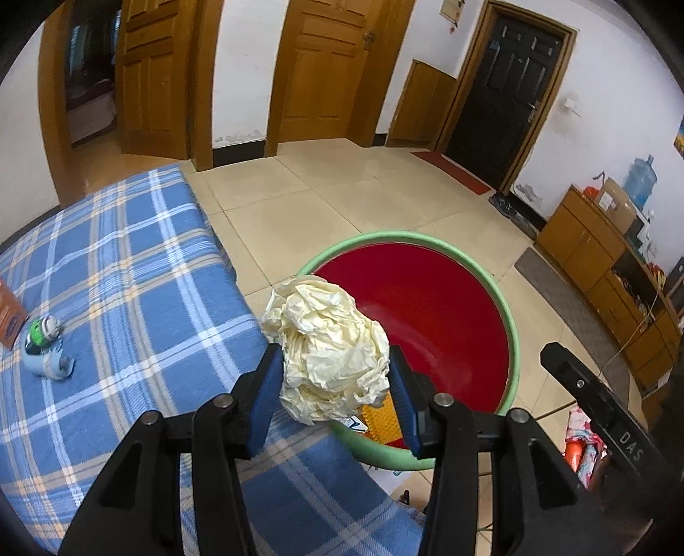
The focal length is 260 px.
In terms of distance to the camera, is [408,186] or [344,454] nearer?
[344,454]

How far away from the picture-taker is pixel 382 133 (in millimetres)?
2018

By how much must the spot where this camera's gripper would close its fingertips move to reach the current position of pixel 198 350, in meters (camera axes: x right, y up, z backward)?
(-0.090, -0.008, -0.018)

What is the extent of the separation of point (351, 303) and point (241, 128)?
1.591 meters

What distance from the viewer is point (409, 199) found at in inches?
60.31

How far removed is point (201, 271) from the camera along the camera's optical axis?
18.6 cm

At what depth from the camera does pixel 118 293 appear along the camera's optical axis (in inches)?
6.09

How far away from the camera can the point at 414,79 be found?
5.420 ft

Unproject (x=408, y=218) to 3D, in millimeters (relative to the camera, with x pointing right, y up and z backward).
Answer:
(384, 353, -1378)

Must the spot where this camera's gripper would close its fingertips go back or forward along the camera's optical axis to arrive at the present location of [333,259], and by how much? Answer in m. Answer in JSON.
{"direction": "forward", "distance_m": 0.149}

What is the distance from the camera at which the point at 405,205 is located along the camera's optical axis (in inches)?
57.57

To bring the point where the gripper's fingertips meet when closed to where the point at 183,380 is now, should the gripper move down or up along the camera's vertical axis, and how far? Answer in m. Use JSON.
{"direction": "down", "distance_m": 0.025}

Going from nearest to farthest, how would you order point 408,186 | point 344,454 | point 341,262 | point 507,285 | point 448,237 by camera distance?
point 344,454 → point 341,262 → point 507,285 → point 448,237 → point 408,186

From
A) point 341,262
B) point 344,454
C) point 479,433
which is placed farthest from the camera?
point 341,262

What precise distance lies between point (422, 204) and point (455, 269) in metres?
1.385

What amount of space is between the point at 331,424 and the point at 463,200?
1999 mm

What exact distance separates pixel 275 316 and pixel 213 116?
4.932 ft

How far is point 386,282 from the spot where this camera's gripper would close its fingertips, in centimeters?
21.5

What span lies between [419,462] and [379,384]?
98 mm

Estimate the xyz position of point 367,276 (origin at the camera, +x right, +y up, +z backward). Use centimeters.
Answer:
(3.4, 0.8, -32.1)

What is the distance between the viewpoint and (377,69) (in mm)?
1526

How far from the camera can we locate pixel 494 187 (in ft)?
7.107

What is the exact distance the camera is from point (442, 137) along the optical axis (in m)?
2.339

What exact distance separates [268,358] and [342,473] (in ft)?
0.280

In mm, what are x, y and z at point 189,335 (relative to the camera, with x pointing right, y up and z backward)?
(-100, -35, -153)

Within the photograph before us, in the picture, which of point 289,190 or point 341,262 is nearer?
point 341,262
